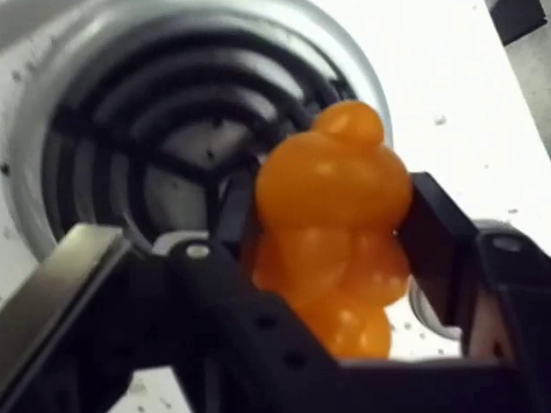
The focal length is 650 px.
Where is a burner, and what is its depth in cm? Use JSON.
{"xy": [204, 63], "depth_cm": 22.3}
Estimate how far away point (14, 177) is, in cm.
22.8
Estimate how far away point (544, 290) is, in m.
0.105
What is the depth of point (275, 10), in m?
0.220
